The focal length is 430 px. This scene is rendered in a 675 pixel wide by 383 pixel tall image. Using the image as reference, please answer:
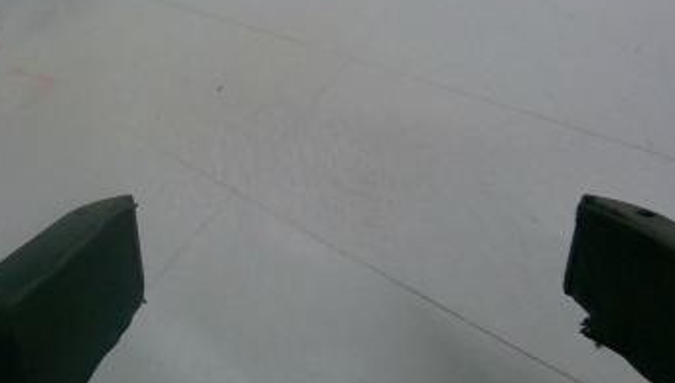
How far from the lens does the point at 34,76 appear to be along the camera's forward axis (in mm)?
247

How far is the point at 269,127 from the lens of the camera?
20.0 cm

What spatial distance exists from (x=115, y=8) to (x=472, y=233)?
0.27 metres

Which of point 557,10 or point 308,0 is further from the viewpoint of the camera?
point 308,0

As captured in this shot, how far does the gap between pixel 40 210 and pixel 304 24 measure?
166 mm

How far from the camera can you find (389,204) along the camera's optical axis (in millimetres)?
170

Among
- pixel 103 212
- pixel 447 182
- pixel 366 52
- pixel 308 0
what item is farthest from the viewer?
pixel 308 0

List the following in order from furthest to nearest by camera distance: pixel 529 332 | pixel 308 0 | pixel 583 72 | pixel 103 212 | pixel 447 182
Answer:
1. pixel 308 0
2. pixel 583 72
3. pixel 447 182
4. pixel 529 332
5. pixel 103 212

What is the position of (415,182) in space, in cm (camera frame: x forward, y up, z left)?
(17.4, 0.4, -3.1)

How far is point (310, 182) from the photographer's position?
7.08 inches

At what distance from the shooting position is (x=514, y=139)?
181mm

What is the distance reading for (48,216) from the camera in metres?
0.19

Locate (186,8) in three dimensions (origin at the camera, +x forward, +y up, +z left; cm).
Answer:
(26.8, 11.8, 9.7)

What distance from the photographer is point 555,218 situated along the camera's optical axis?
16.0 cm

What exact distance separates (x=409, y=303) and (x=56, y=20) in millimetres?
299

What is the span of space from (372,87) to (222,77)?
0.265ft

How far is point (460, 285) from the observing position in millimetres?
149

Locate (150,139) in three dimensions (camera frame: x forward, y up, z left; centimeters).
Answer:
(20.5, 2.6, 9.2)

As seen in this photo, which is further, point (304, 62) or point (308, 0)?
point (308, 0)

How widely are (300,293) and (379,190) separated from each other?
0.05 metres

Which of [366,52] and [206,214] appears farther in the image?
[366,52]

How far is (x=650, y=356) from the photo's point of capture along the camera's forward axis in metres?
0.08

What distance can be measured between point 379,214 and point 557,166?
72 mm
